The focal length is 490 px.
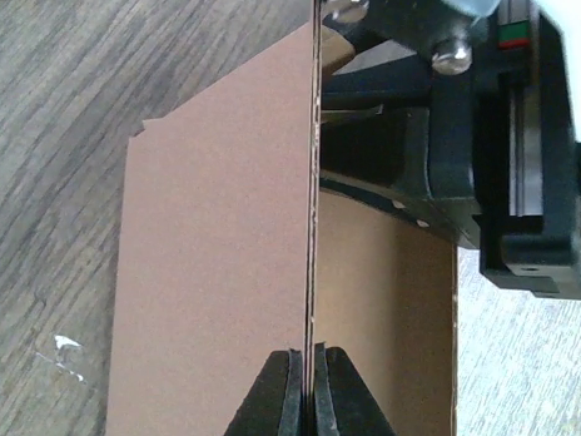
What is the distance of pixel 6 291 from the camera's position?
227 mm

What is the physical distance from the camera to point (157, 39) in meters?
0.247

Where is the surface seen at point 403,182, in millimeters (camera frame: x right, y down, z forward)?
(24, -8, 105)

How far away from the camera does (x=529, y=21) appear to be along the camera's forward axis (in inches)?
3.93

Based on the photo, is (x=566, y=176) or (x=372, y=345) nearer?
(x=566, y=176)

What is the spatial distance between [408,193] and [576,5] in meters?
0.049

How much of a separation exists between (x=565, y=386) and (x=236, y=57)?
0.798 ft

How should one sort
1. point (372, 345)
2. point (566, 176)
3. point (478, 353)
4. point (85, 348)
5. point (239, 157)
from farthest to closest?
1. point (478, 353)
2. point (85, 348)
3. point (372, 345)
4. point (239, 157)
5. point (566, 176)

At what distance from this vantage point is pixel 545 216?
91 mm

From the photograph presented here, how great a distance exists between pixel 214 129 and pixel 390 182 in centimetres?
5.7

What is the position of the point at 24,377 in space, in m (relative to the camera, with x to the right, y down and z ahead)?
(-0.119, 0.072, 0.224)

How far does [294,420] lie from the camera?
2.77 inches

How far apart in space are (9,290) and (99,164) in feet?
0.229

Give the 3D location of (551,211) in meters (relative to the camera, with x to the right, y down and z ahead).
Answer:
(0.049, -0.001, 0.090)

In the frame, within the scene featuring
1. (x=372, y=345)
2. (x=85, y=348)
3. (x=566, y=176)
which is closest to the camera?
(x=566, y=176)

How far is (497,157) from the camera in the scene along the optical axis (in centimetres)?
10.8

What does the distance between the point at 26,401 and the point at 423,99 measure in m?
0.216

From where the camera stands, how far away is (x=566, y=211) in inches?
3.50

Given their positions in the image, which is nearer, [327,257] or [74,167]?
[327,257]

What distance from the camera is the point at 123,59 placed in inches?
9.61

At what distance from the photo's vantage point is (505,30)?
0.102 metres

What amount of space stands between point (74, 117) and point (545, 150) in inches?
8.47

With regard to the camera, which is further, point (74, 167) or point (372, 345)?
point (74, 167)
